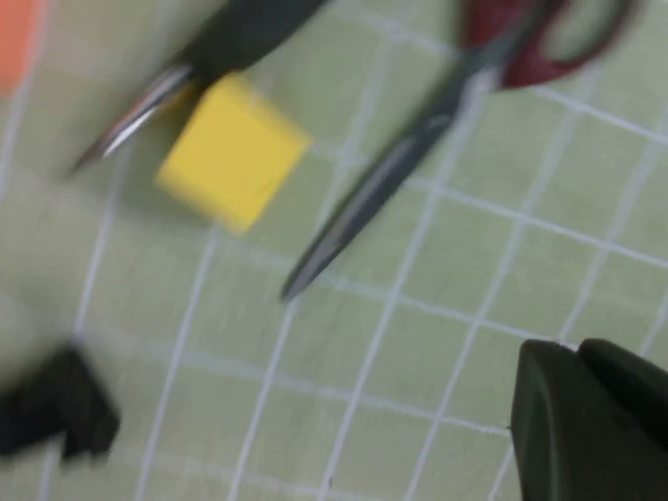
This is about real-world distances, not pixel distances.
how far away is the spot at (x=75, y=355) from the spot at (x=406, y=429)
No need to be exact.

Around 0.14 metres.

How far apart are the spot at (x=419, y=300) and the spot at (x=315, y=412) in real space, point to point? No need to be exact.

Around 0.07 metres.

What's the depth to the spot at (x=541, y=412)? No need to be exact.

Around 0.10 metres.

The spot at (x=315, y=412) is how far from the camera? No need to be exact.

Around 0.28 metres.

